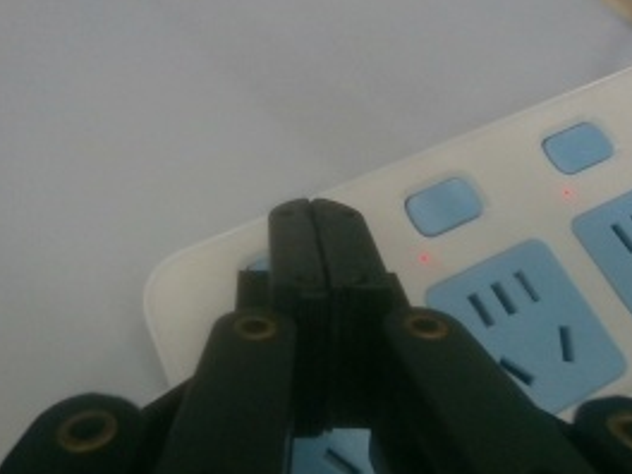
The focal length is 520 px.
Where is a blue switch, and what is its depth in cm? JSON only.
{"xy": [578, 147], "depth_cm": 13.5}
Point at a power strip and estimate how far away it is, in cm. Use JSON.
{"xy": [570, 226], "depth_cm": 12.5}
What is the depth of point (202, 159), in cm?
16.4
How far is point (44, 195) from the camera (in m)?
0.16
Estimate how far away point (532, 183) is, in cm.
13.0
